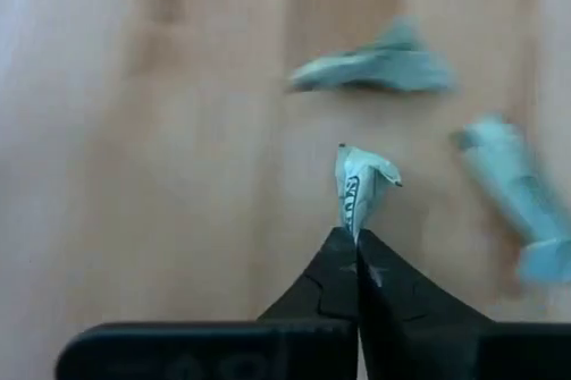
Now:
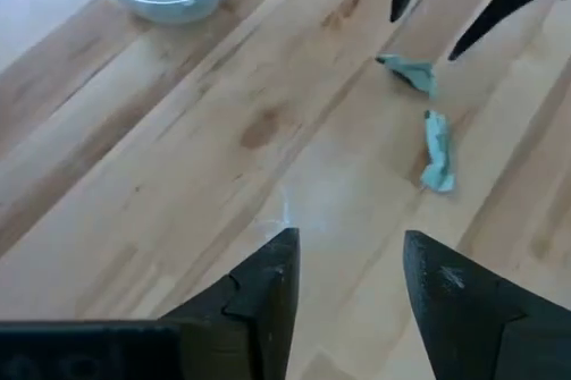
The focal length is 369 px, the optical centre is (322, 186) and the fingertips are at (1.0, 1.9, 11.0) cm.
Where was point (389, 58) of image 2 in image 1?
[323, 72]
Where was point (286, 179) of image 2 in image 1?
out of view
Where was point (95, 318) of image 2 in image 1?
out of view
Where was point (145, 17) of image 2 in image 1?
out of view
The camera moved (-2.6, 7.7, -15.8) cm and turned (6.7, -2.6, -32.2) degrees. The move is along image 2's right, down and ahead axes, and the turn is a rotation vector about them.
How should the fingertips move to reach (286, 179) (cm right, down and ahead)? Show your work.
Match in image 1: out of view, so can't triangulate
Depth by eye ≈ 25.1 cm
Right of the camera = (x - centre x) · depth / focal length = (286 - 322) · 25.1 / 369 = -2.4 cm
Down from the camera = (y - centre y) · depth / focal length = (179 - 186) · 25.1 / 369 = -0.5 cm
Offset = (right, down, depth) - fingertips = (-2.4, -0.5, 25.1) - (1.0, 1.9, 11.0) = (-3.4, -2.4, 14.1) cm
Would the fingertips close on that exact spot? no
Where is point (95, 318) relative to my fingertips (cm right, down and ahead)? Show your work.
Match in image 1: out of view, so can't triangulate
Depth by eye ≈ 21.2 cm
Right of the camera ≈ -13.2 cm
Down from the camera ≈ 7.7 cm
Offset = (right, down, depth) - fingertips = (-13.2, 7.7, 21.2) - (1.0, 1.9, 11.0) = (-14.2, 5.8, 10.2) cm
Would the fingertips close on that exact spot? no
